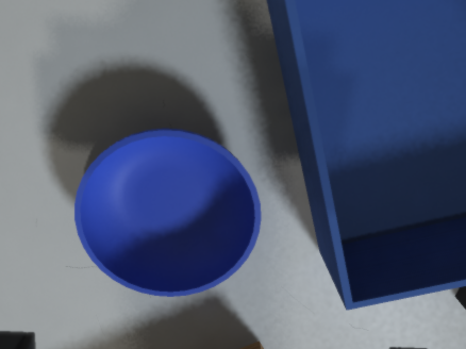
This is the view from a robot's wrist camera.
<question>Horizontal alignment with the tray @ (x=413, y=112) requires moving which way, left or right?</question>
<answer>Right.</answer>
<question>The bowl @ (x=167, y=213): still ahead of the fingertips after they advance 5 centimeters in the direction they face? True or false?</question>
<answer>True.</answer>
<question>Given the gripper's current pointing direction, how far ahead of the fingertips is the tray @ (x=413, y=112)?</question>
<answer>5.0 inches.</answer>
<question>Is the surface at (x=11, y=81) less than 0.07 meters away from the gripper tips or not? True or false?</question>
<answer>False.</answer>
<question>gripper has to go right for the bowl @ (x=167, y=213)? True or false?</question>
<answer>False.</answer>
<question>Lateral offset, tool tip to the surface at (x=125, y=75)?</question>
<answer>Left: 1.5 inches.</answer>
